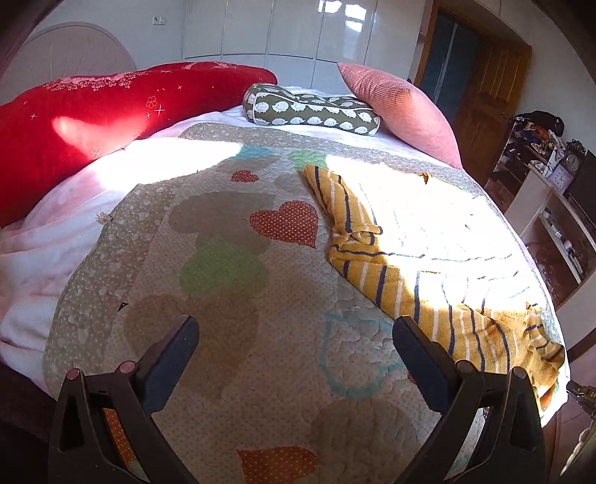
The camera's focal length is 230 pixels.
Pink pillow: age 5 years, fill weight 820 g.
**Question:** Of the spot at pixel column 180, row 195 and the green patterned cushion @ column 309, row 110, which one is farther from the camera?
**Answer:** The green patterned cushion @ column 309, row 110.

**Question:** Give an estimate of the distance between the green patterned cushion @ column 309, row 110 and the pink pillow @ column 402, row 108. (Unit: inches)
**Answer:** Around 10.1 inches.

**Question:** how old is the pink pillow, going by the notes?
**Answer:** 5 years

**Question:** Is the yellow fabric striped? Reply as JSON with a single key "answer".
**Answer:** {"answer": "yes"}

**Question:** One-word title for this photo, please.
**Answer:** Bedroom

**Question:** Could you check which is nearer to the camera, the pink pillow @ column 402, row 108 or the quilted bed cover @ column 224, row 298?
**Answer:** The quilted bed cover.

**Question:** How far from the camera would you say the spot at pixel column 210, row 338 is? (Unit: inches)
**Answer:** Around 7.1 inches.

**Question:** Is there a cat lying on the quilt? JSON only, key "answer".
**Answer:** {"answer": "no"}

